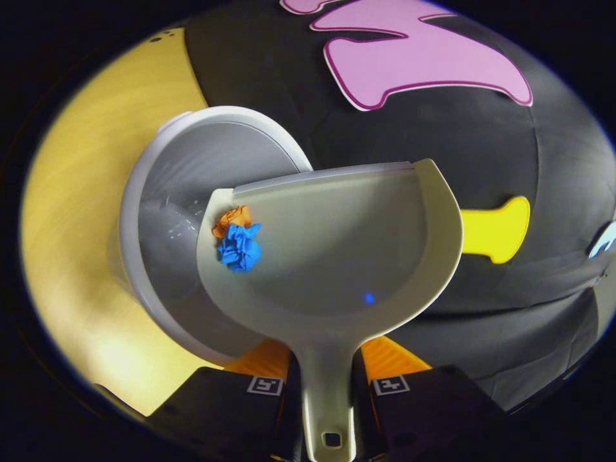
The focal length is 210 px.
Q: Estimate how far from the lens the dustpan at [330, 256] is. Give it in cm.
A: Estimated at 15.4 cm.
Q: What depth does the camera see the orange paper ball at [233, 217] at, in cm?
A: I'd say 16.8 cm.
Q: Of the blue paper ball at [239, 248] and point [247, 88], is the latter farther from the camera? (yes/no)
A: yes
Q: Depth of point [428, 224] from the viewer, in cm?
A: Point [428, 224] sits about 14.3 cm away.
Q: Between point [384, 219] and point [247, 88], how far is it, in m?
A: It's about 0.387 m.
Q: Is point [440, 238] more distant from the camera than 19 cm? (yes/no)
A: no
